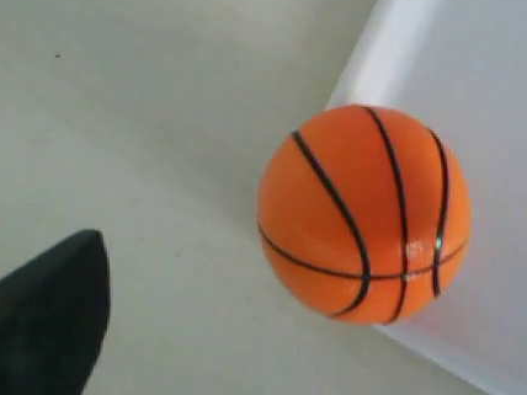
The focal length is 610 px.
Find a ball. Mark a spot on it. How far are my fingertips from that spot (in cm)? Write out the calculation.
Where the fingertips would meet: pixel (346, 275), depth ≈ 12.0 cm
Ball: pixel (363, 214), depth ≈ 14.2 cm
Forward = object depth − fingertip depth = 14.2 − 12.0 = 2.2 cm
Right of the fingertips ≈ 0.4 cm
Down from the fingertips ≈ -0.8 cm
Distance = √(forward² + right² + down²) = √(2.2² + 0.4² + (-0.8)²) = 2.4 cm
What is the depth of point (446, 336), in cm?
18.6
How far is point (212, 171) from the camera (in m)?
0.22
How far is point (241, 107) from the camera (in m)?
0.22
